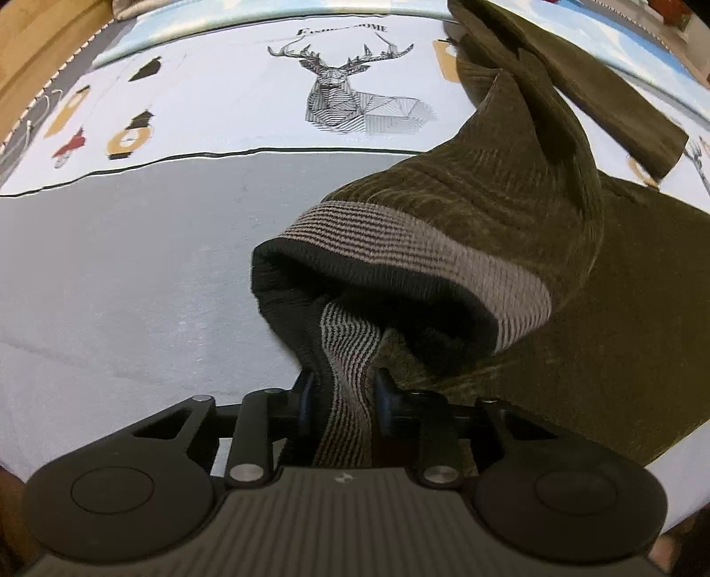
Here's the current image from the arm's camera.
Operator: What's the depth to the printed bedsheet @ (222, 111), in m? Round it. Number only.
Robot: 0.31
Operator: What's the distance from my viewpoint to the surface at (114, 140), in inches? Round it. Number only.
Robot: 12
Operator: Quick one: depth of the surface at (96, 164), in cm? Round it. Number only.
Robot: 30
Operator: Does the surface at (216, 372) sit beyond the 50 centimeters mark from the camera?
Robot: no
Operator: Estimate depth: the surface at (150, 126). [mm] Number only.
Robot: 312
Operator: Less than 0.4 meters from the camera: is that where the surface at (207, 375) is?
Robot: yes
